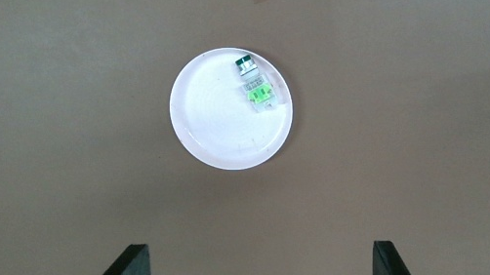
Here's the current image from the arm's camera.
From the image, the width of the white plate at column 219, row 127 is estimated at 185 millimeters.
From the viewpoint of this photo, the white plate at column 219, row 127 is 581 millimeters away.
